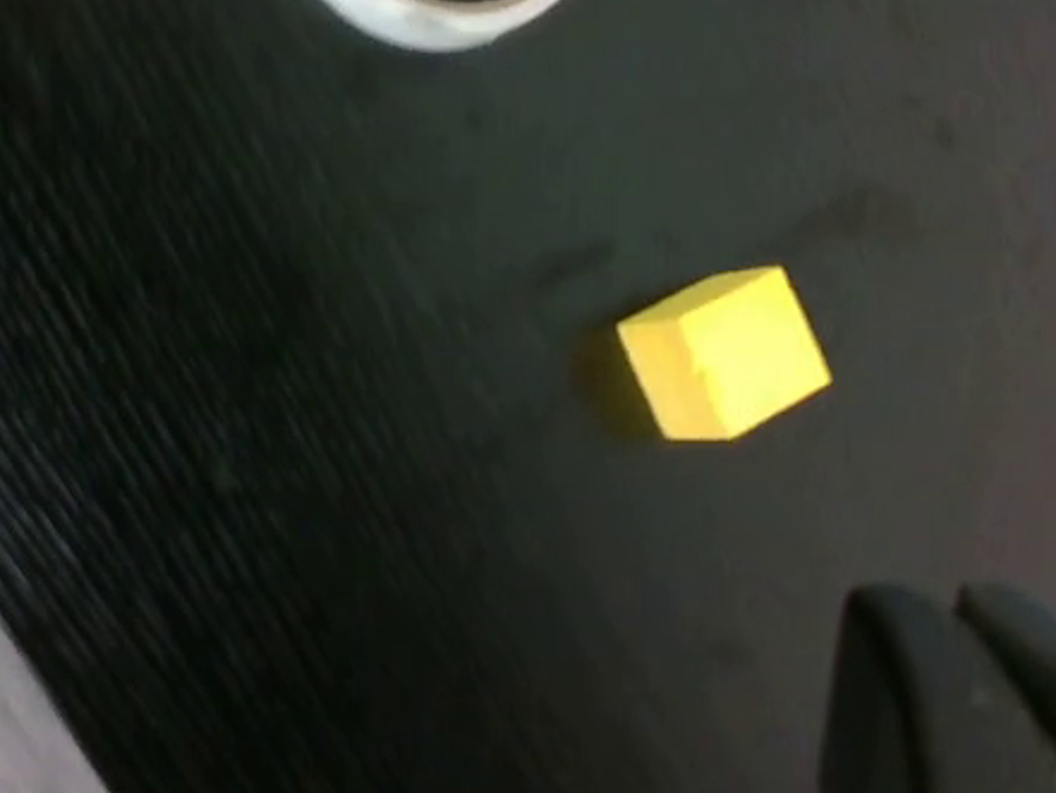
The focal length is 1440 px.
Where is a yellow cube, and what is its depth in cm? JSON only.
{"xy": [724, 350], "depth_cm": 38.4}
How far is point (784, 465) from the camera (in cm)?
43.0
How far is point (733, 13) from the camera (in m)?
0.434
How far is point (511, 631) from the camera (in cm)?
39.4
